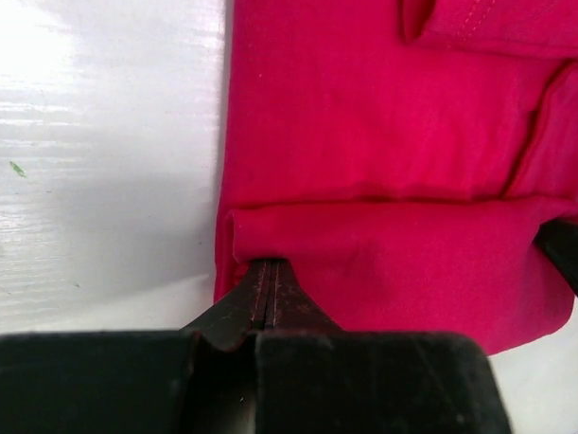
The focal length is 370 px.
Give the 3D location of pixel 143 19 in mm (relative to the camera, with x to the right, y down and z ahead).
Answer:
(-41, -56, 105)

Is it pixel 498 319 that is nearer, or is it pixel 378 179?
pixel 378 179

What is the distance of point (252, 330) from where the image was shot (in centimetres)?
7.7

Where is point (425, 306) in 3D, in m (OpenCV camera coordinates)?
(0.063, 0.041, 0.170)

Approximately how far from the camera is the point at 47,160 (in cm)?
11.1

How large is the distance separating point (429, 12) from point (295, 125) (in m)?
0.060

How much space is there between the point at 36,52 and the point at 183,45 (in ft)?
0.127

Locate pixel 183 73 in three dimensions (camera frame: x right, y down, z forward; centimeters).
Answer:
(-3.3, -4.4, 11.5)

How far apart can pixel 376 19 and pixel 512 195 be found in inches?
4.62

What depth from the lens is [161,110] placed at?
0.117 m

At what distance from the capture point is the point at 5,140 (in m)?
0.105

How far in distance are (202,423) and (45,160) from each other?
10.1 centimetres

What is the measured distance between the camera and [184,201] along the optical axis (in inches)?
5.20

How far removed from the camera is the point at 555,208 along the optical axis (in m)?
0.199

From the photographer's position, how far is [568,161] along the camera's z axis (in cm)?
19.5

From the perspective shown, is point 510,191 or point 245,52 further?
point 510,191

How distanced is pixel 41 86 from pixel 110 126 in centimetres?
2.0

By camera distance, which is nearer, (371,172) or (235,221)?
(235,221)

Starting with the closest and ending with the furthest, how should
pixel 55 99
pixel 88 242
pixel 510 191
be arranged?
1. pixel 55 99
2. pixel 88 242
3. pixel 510 191

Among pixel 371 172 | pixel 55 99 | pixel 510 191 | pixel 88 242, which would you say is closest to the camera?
pixel 55 99

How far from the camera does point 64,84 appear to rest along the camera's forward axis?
10.4 centimetres

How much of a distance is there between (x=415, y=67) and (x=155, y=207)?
11.1 cm

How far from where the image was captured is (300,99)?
131 millimetres
